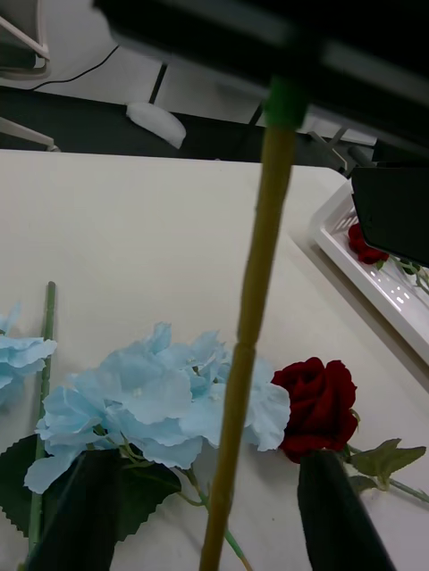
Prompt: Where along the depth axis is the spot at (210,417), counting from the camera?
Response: 7.0 inches

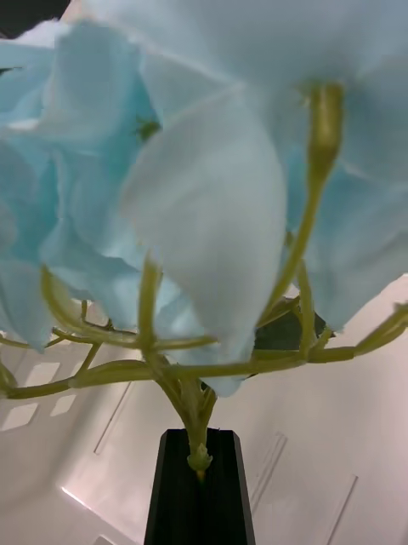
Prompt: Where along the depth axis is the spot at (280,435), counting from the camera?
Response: 8.5 inches

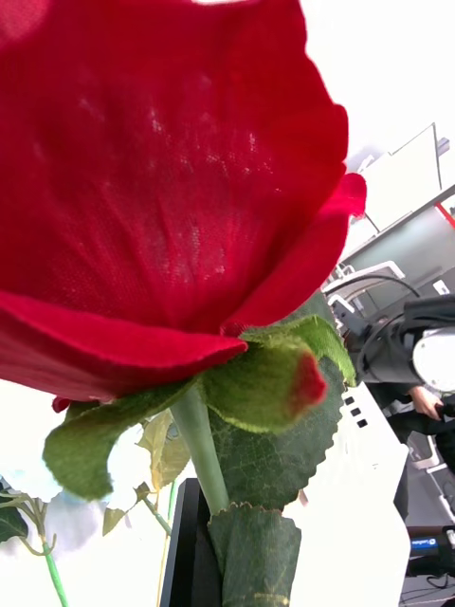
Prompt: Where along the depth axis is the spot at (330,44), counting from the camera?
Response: 91.7 inches

